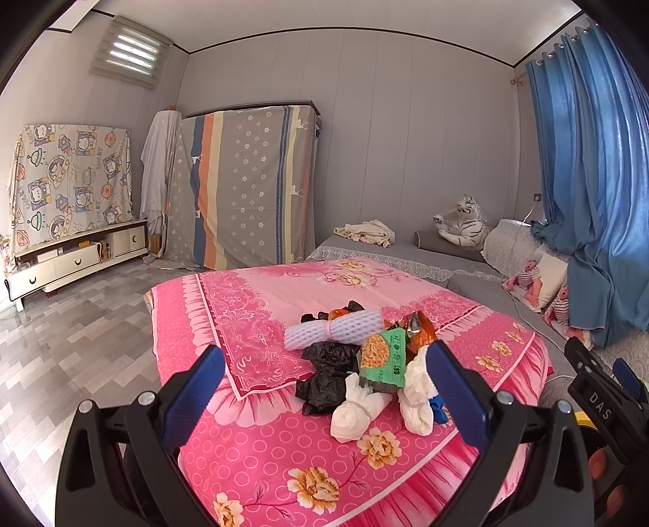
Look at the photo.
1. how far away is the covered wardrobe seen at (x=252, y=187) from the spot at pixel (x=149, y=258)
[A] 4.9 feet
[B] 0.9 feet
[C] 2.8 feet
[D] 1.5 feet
A
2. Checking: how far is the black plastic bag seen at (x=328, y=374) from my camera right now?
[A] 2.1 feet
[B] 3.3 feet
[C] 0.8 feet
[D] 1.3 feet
C
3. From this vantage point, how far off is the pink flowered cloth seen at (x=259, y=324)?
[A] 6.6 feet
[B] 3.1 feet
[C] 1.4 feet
C
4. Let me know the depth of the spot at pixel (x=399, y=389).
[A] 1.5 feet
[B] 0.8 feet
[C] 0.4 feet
B
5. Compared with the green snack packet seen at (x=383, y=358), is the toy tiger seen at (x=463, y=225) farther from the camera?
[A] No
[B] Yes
B
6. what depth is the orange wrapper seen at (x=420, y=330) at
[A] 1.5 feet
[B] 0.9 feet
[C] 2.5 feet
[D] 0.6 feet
B
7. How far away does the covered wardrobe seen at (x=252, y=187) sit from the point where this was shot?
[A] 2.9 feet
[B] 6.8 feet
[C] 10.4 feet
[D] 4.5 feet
B
